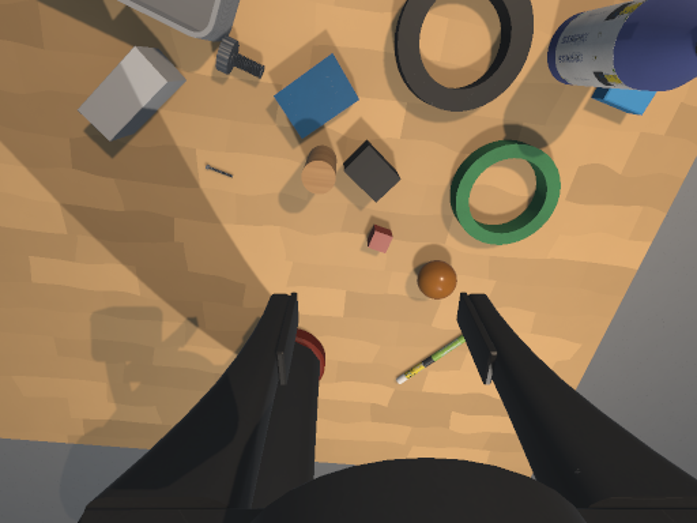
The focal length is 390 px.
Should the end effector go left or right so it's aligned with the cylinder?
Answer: left
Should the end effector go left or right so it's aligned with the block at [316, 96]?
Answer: left
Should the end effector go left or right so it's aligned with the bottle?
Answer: right
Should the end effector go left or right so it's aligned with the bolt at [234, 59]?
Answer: left
